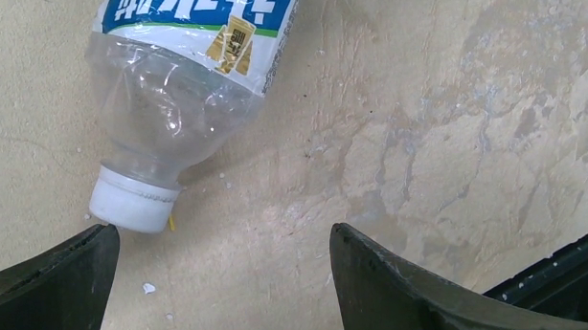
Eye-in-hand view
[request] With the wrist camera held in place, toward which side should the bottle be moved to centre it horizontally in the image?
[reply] right
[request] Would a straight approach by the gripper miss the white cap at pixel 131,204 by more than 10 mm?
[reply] yep
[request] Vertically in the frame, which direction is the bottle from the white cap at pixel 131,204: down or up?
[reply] up
